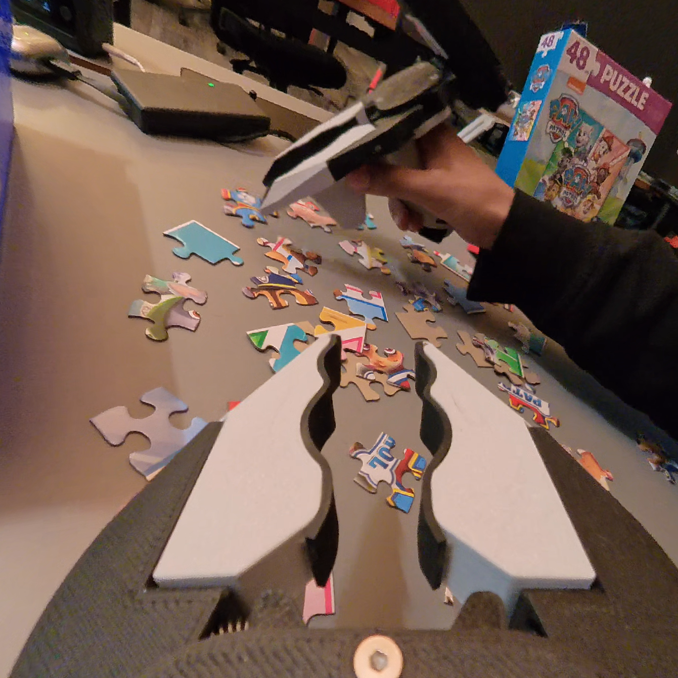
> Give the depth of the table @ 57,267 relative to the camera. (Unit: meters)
Looks like 0.246 meters.
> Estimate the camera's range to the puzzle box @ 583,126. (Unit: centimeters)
About 43.4 centimeters.
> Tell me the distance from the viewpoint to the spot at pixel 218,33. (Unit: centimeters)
The depth is 202.8 centimeters.
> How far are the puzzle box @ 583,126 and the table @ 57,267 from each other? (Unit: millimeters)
Around 488 millimeters.
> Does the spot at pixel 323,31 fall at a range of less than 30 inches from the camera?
no
